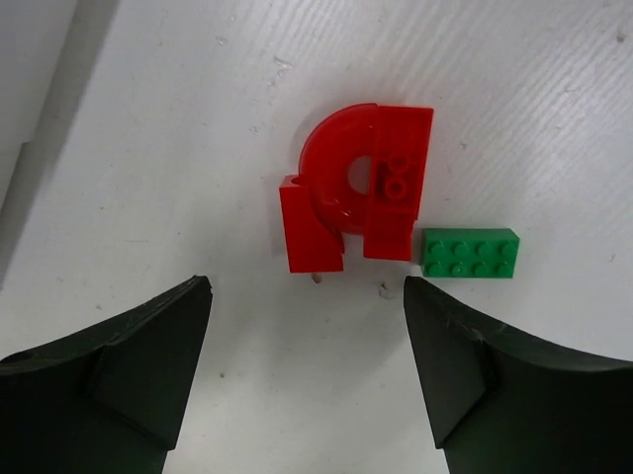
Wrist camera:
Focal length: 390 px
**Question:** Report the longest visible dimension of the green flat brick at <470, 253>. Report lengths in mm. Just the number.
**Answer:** 32

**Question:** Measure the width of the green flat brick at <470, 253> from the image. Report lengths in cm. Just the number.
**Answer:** 1.8

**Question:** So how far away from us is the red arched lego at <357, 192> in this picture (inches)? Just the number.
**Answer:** 5.3

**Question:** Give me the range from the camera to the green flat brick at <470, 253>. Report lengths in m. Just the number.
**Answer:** 0.134

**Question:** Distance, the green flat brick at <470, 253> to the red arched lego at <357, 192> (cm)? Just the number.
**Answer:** 4.5

